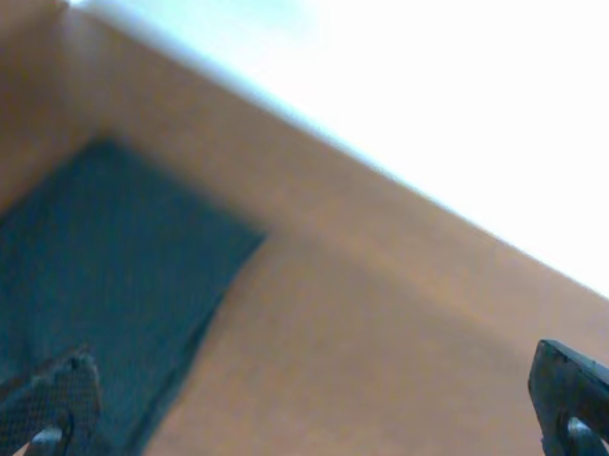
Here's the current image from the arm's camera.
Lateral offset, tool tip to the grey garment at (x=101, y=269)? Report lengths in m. left: 0.20 metres
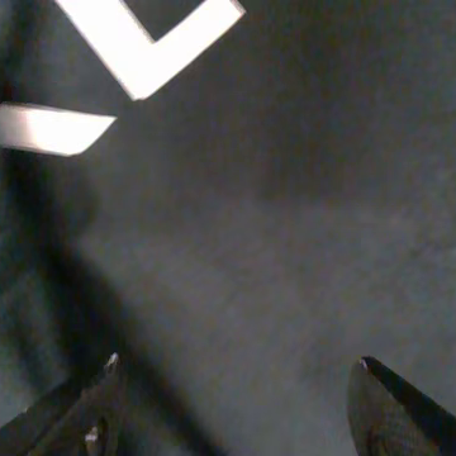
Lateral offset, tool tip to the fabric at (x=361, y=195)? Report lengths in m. right: 0.05 metres
